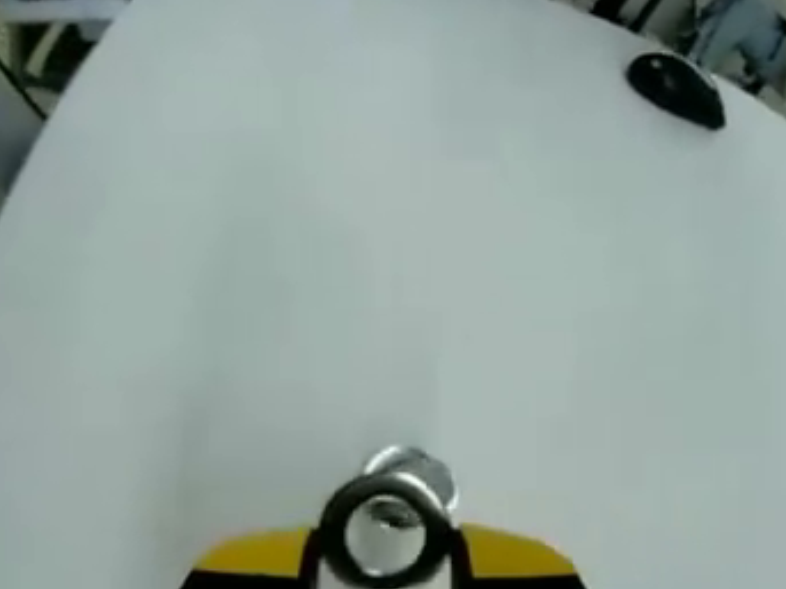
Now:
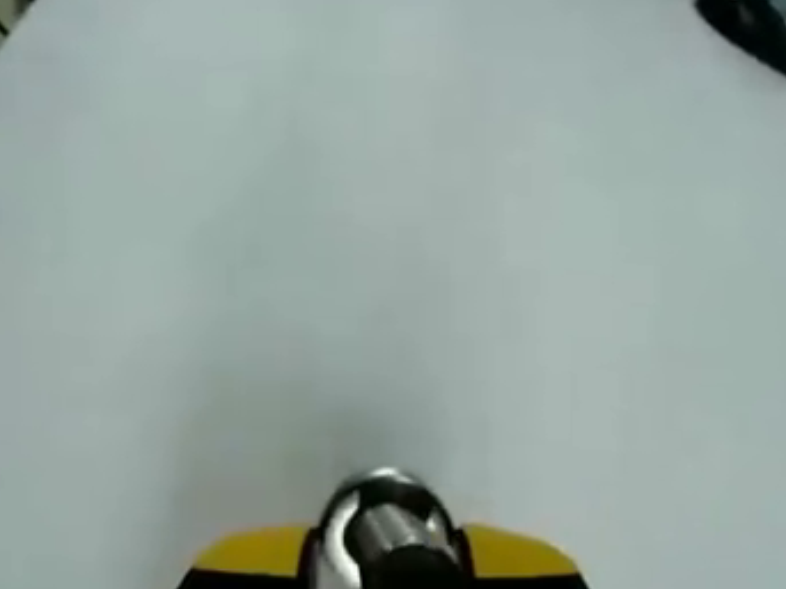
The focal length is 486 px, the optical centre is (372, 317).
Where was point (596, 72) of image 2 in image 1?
[538, 150]
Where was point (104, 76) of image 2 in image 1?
[149, 159]
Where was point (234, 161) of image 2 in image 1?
[268, 236]
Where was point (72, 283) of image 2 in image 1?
[144, 329]
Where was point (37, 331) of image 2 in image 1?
[117, 367]
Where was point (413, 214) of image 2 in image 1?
[402, 274]
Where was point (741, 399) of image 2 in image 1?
[661, 396]
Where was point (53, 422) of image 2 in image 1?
[136, 438]
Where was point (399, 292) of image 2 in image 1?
[396, 330]
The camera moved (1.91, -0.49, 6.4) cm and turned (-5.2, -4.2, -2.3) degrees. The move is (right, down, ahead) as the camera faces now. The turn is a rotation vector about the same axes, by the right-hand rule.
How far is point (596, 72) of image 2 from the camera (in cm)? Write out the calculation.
In image 1: (538, 150)
Lens distortion: too large to triangulate
Estimated depth ≈ 19.9 cm
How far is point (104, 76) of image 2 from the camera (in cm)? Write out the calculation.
In image 1: (149, 159)
Lens distortion: too large to triangulate
Estimated depth ≈ 17.6 cm
